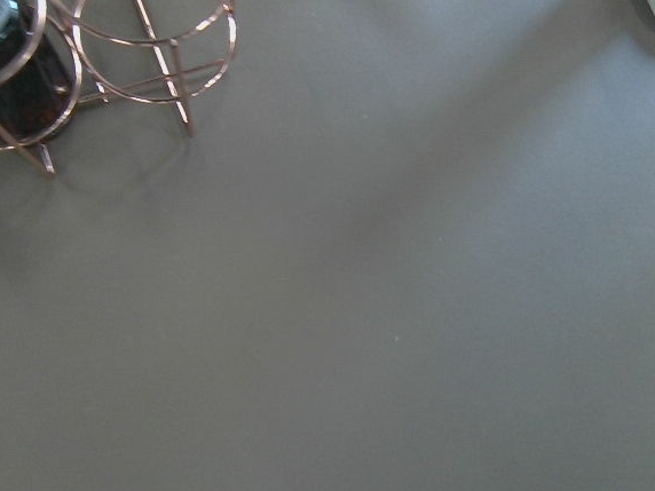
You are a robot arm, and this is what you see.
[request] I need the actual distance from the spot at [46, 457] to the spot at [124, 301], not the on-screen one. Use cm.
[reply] 9.6 cm
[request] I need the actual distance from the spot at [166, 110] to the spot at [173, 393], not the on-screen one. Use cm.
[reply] 18.2 cm
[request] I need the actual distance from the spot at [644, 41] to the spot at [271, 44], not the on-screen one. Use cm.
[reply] 30.4 cm
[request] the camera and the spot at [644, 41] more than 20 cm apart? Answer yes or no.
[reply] yes
